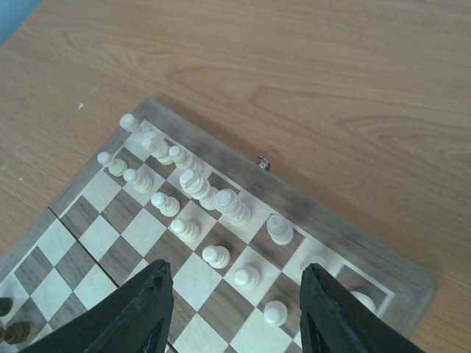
how far forward along the approach axis is the board near (x=101, y=231) relative to the finger tips
No need to be exact. Answer in a sentence.
Answer:
To be level with the board near (x=101, y=231), the gripper must still advance 5 inches.
State whether the board near (x=101, y=231) appears left or right of the gripper. Answer in a sentence.
Answer:
To grasp the board near (x=101, y=231), the jaws have to slide left.
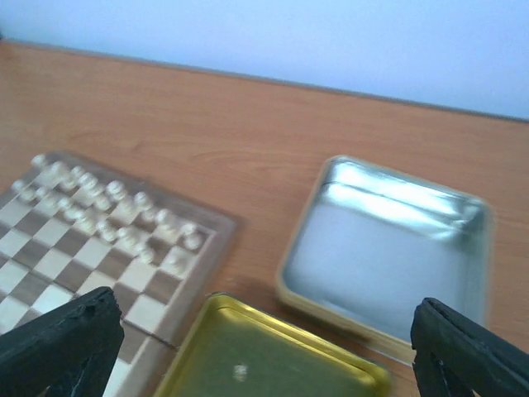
how far forward along the approach axis is the gold rectangular tin near (x=241, y=351) relative to the finger tips
No need to be exact. Answer in a sentence.
Answer:
To be level with the gold rectangular tin near (x=241, y=351), the gripper must still advance 5 inches.
State whether the gold rectangular tin near (x=241, y=351) appears left or right of the gripper. Answer in a sentence.
Answer:
To grasp the gold rectangular tin near (x=241, y=351), the jaws have to slide left.
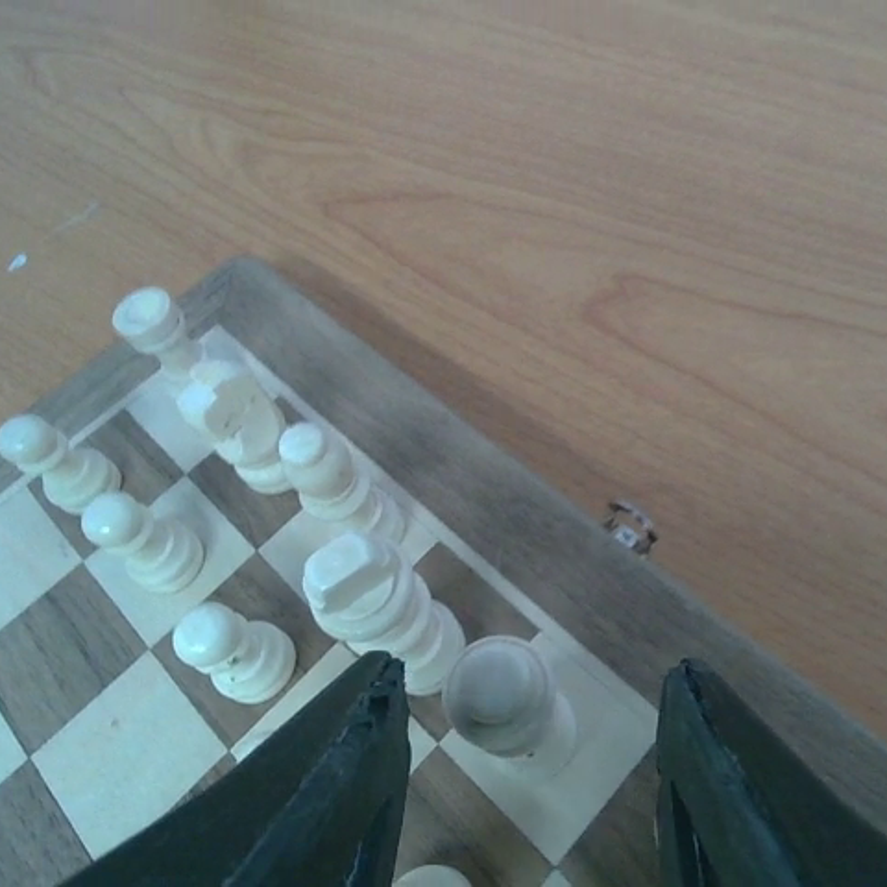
State whether the square checked wooden chessboard near (x=76, y=729) appears left or right of the gripper. Answer in a sentence.
Answer:
To grasp the square checked wooden chessboard near (x=76, y=729), the jaws have to slide left.
